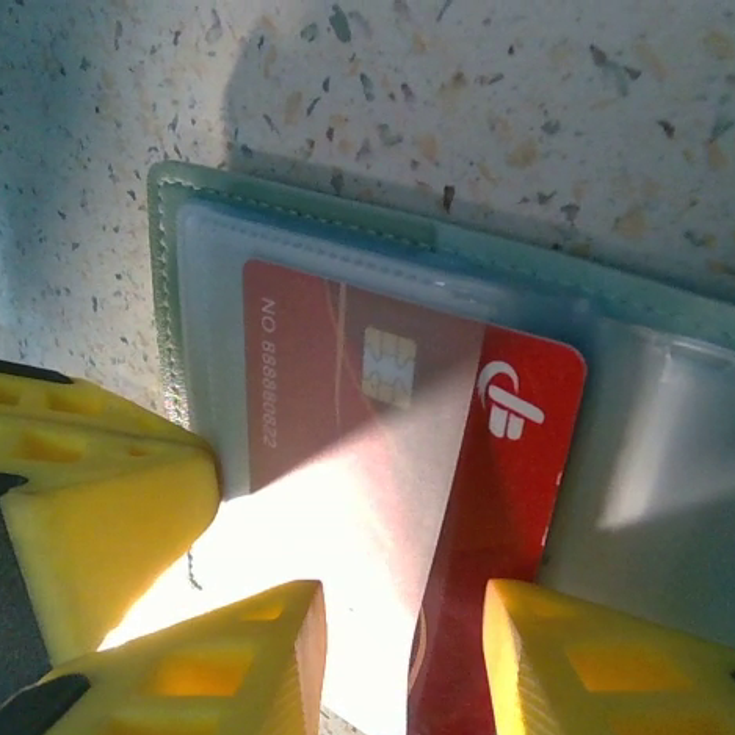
<question>State whether the red credit card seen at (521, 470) appears left or right of the gripper.</question>
<answer>Right, I think.</answer>
<question>Teleop check: in the wrist view, should I jog up or down to line up with the red credit card, and how far?</question>
<answer>About 2.4 cm up.</answer>
